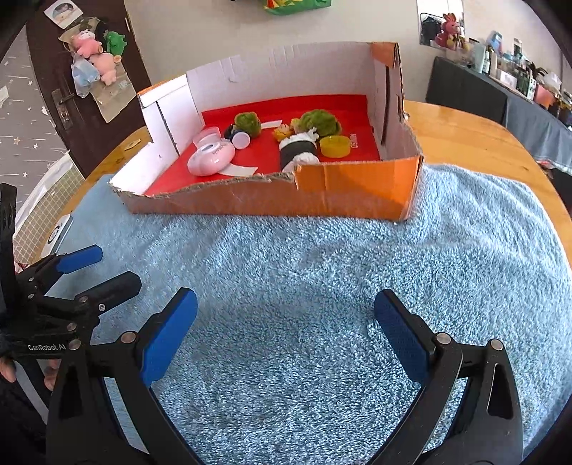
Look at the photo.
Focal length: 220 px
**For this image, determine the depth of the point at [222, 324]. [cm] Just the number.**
12.0

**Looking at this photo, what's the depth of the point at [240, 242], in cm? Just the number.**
15.8

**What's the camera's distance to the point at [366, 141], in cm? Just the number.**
21.1

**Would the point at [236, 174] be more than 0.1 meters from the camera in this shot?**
yep

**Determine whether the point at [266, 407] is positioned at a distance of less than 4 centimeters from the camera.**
nope

